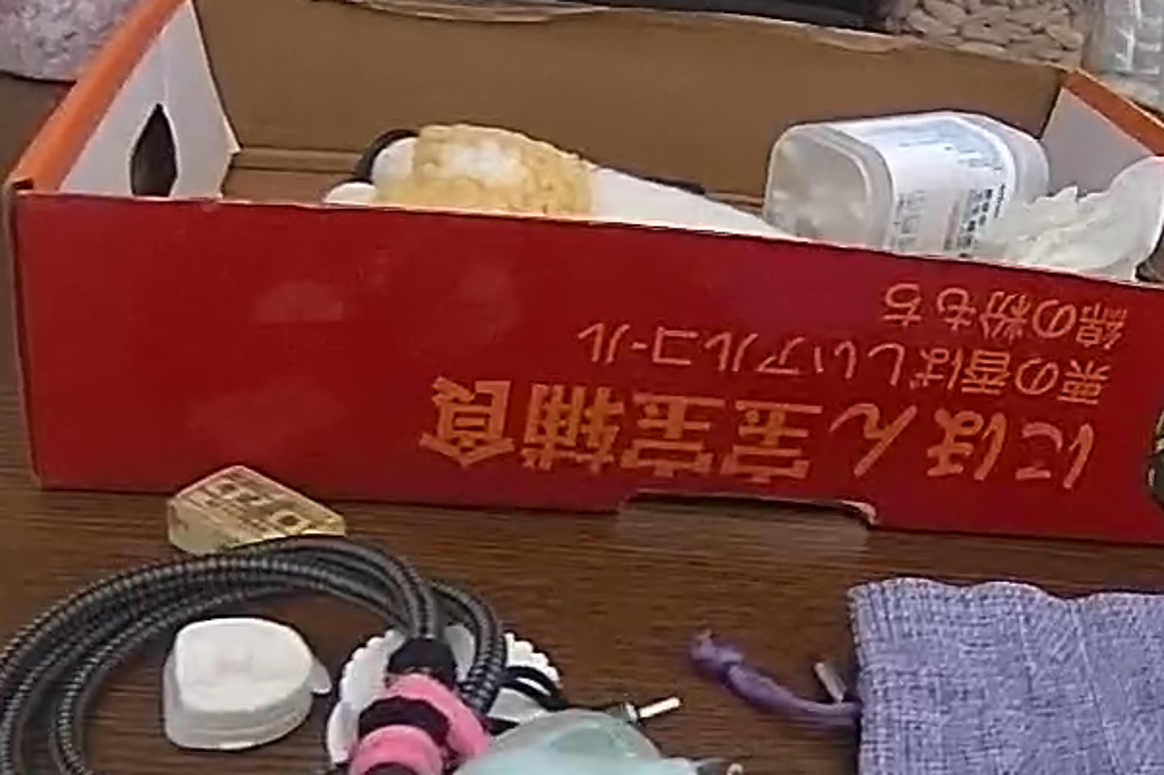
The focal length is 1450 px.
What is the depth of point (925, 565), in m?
0.321
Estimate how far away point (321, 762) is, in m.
0.246
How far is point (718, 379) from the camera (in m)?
0.302
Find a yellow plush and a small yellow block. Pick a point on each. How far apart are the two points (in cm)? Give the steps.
Yellow plush: at (480, 169), depth ≈ 34.1 cm
Small yellow block: at (252, 505), depth ≈ 29.2 cm
Gap in the image plane ≈ 9.5 cm
Depth gap = 34.1 − 29.2 = 4.9 cm
Distance = √(gap in the image plane² + depth gap²) = √(9.5² + 4.9²) = 10.7 cm
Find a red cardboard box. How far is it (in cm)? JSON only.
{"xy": [702, 433], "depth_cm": 31.1}
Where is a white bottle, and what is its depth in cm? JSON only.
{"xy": [905, 172], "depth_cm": 37.2}
